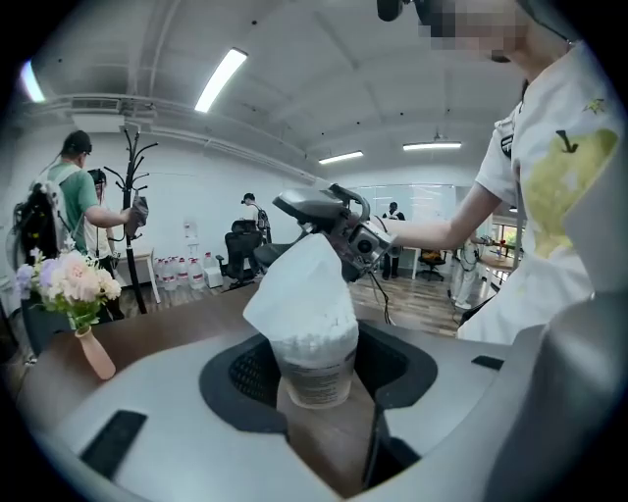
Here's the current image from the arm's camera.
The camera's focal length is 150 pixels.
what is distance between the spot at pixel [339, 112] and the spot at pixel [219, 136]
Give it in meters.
2.60 meters
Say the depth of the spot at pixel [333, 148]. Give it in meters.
3.94 meters
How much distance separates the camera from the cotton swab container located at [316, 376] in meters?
0.07 meters
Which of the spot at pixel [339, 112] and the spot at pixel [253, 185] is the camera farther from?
The spot at pixel [253, 185]
